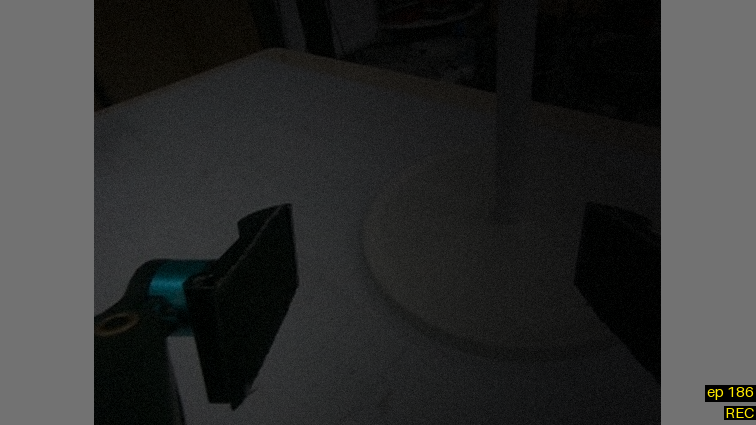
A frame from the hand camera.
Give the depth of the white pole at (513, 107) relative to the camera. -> Roughly 213 mm.
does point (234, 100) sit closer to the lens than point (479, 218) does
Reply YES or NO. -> NO.
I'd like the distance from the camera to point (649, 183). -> Roughly 284 mm.
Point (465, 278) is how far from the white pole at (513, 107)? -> Roughly 103 mm.
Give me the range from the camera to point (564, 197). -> Roughly 271 mm.
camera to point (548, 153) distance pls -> Roughly 320 mm.
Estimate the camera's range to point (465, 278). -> Roughly 227 mm.
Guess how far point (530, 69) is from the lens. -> Roughly 207 mm.
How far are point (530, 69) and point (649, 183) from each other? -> Roughly 157 mm.
